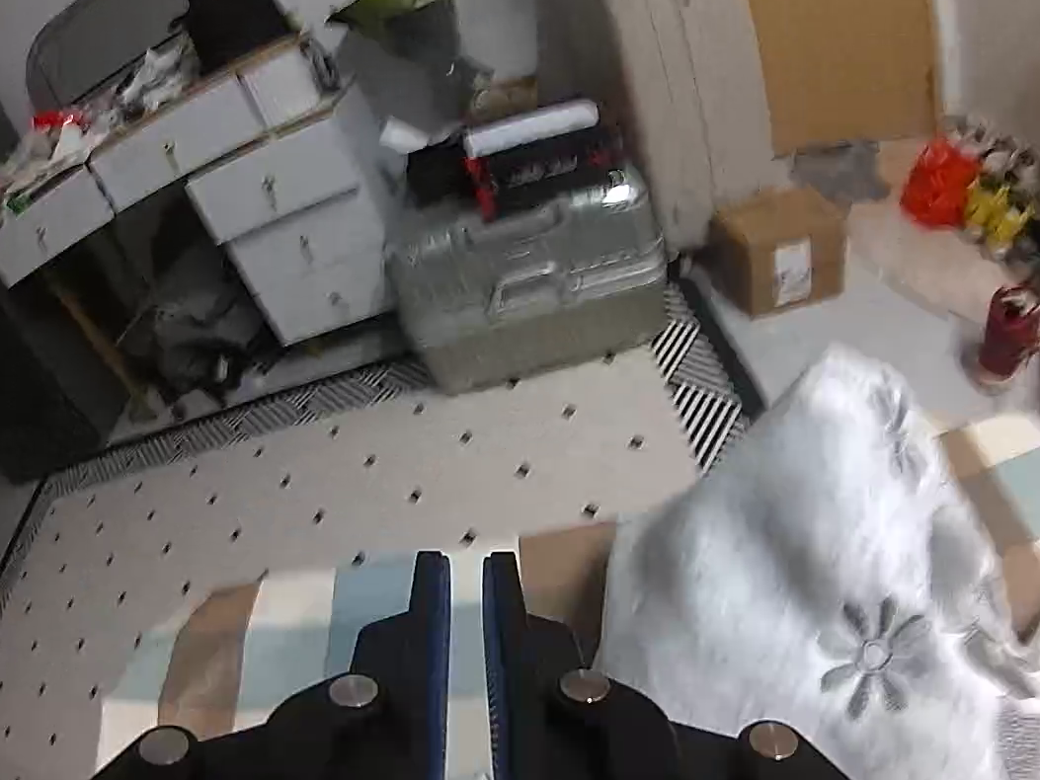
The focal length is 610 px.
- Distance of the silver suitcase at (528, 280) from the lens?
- approximately 99.5 centimeters
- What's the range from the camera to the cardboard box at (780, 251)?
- approximately 97.6 centimeters
